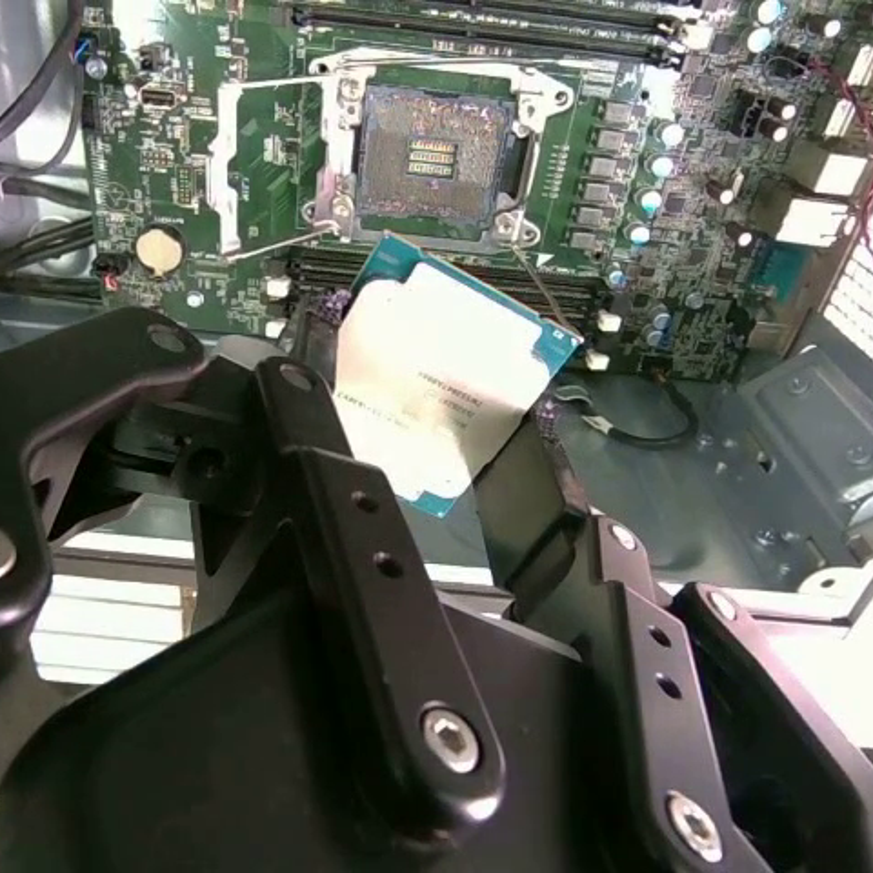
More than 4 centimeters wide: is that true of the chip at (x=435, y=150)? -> Yes.
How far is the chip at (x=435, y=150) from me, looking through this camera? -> About 29.0 centimeters.
